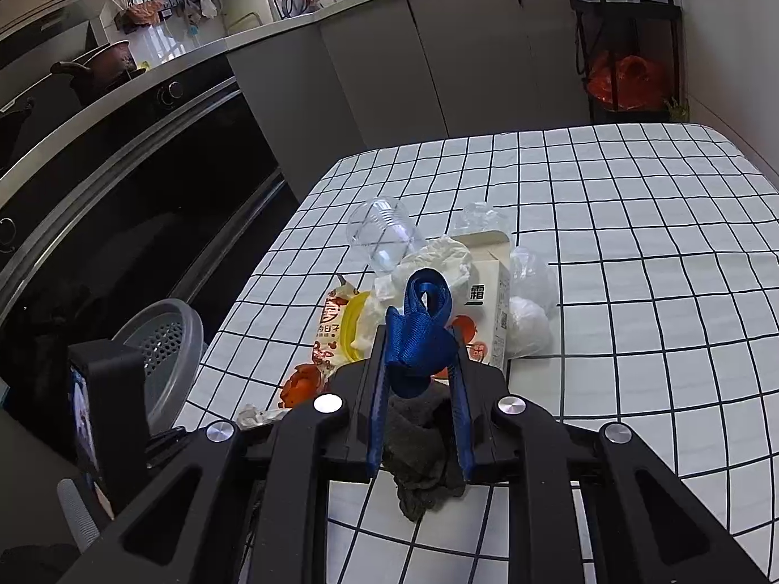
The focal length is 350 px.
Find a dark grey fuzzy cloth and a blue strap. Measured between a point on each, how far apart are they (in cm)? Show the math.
Dark grey fuzzy cloth: at (420, 451), depth ≈ 16.5 cm
Blue strap: at (420, 346), depth ≈ 10.5 cm
Offset in the image plane ≈ 7.5 cm
Depth offset = 16.5 - 10.5 = 6.0 cm
Total distance = √(offset in the image plane² + depth offset²) = √(7.5² + 6.0²) = 9.6 cm
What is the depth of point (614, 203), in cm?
32.8
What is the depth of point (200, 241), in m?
0.659
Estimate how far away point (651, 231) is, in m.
0.284
